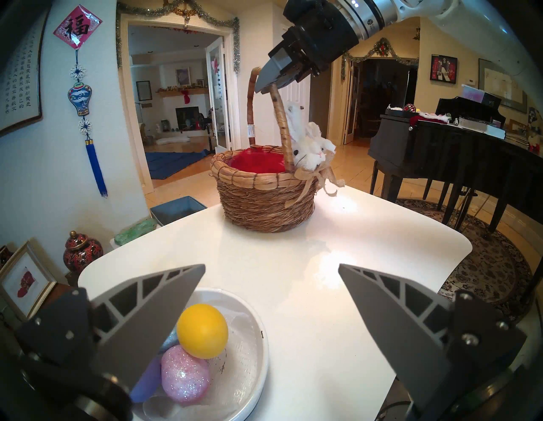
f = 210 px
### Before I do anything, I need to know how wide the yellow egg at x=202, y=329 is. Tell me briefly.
To fit around the yellow egg at x=202, y=329, the fingers should spread 3.9 centimeters.

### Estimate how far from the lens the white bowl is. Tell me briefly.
The depth of the white bowl is 17.7 centimeters.

